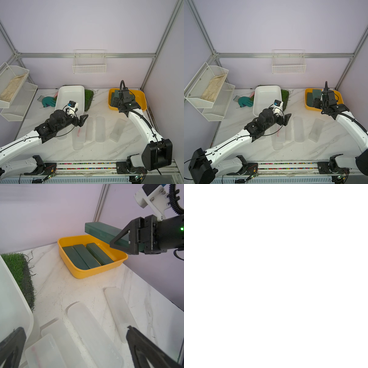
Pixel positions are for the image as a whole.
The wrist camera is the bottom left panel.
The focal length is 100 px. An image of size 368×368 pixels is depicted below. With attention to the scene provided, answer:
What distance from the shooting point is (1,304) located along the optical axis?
0.28 meters

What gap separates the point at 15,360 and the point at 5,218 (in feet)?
1.65

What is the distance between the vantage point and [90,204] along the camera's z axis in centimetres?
64.6

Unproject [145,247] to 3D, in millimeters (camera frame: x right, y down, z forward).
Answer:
(103, -53, 220)

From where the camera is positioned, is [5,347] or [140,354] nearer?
[5,347]

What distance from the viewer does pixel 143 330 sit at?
1.384ft

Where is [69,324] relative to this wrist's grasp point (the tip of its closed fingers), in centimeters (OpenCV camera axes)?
(-6.5, 10.3, 24.2)

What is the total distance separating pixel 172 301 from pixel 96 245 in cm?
52.3

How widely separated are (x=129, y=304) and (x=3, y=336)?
45.9cm

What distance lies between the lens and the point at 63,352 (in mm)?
283

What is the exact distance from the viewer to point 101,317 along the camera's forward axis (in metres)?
0.40

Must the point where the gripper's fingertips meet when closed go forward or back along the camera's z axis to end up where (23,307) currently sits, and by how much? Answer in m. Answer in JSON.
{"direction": "forward", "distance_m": 0.153}

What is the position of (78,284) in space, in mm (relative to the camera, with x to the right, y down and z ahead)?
(-62, 36, 460)

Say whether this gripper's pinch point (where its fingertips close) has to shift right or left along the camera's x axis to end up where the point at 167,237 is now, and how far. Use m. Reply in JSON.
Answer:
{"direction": "right", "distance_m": 0.153}

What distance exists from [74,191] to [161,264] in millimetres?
586

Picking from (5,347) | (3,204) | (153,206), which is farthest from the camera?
(3,204)

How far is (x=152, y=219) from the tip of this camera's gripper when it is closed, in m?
0.23

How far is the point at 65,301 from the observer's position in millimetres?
388

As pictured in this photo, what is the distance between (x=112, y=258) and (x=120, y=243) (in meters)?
0.40

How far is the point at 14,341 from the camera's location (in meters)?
0.07

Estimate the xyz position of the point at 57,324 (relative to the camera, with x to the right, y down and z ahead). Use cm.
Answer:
(-11.0, 14.5, 31.7)

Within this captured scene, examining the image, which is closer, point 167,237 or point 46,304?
point 167,237

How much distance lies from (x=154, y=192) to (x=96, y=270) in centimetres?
30.1

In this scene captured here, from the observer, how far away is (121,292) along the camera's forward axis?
478 millimetres

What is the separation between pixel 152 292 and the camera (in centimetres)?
58.7

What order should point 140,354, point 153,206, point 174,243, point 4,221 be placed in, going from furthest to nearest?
1. point 4,221
2. point 153,206
3. point 174,243
4. point 140,354

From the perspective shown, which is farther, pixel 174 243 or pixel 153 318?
pixel 153 318
